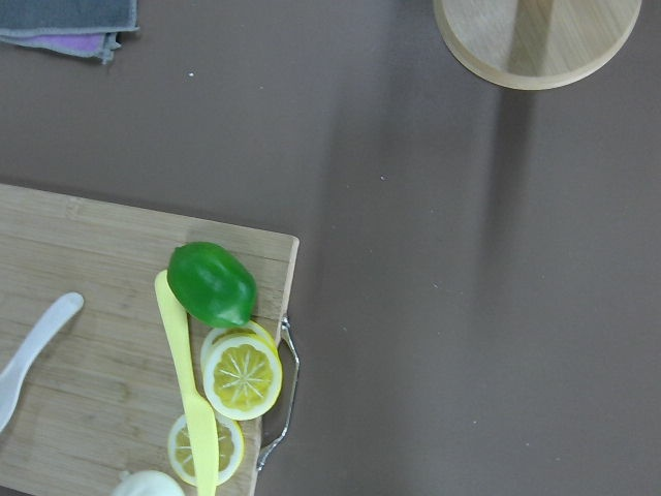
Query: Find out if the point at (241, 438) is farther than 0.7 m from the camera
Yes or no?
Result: No
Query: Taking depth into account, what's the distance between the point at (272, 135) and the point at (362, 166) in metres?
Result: 0.077 m
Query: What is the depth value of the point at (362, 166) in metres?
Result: 0.373 m
